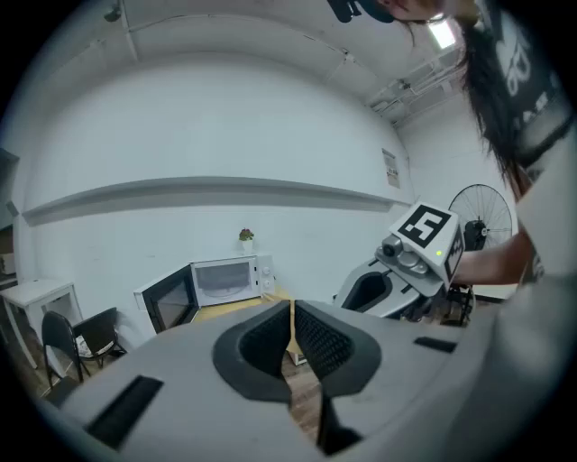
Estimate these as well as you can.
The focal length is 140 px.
### What's the depth to the spot at pixel (387, 197)? No need to be exact. Answer in a sentence.
The photo places the spot at pixel (387, 197) at a depth of 1525mm.

### What's the camera depth reading for the microwave at (225, 277)? No need to be exact. Answer in a sentence.
The depth of the microwave at (225, 277) is 898mm.

### how far away is the microwave at (225, 277) from the spot at pixel (387, 197)
No need to be exact. Answer in a sentence.
The estimated distance from the microwave at (225, 277) to the spot at pixel (387, 197) is 1992mm.

### What is the depth value of the spot at pixel (328, 193)? No need to be exact. Answer in a sentence.
By my estimate, the spot at pixel (328, 193) is 1347mm from the camera.

### i need the depth for the spot at pixel (264, 140)
No need to be exact. Answer in a sentence.
The distance between the lens and the spot at pixel (264, 140) is 946mm.

